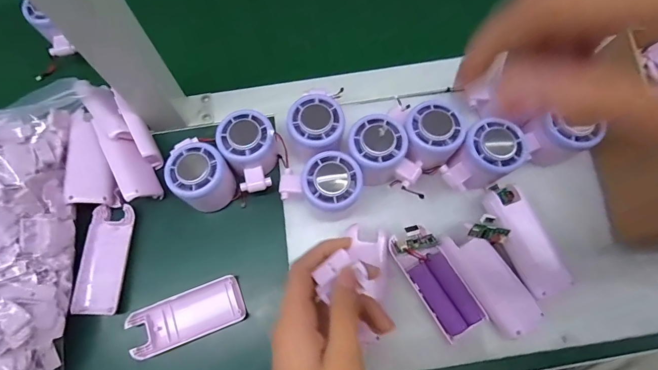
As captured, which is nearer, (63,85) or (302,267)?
(302,267)

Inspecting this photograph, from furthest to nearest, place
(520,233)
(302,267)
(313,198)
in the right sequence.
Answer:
(520,233), (313,198), (302,267)

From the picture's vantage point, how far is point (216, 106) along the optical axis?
40.8 cm

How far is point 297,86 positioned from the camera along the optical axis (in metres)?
0.417

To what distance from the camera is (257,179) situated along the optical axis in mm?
352

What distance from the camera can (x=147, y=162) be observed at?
0.372 metres

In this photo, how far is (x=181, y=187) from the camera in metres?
0.327

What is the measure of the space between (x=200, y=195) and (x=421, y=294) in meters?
0.223

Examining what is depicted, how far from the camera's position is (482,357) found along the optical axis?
337 mm

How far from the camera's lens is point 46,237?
30.9 centimetres

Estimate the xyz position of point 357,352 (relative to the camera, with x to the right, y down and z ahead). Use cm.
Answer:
(1.8, 10.7, 23.1)

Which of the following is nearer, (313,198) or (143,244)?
(313,198)

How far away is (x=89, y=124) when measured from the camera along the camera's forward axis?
1.170ft

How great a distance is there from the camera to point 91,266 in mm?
349

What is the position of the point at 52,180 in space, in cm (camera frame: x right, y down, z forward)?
(-26.7, -0.5, 33.4)

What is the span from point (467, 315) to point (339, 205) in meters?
0.151

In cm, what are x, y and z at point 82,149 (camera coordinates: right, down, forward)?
(-25.0, -3.5, 35.1)

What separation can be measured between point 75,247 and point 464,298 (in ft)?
1.222

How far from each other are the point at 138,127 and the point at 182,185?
0.295ft

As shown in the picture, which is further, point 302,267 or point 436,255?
point 436,255

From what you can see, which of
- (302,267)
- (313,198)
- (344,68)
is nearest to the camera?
(302,267)

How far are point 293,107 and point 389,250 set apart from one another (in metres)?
0.166

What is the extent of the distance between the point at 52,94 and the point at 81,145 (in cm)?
6.4
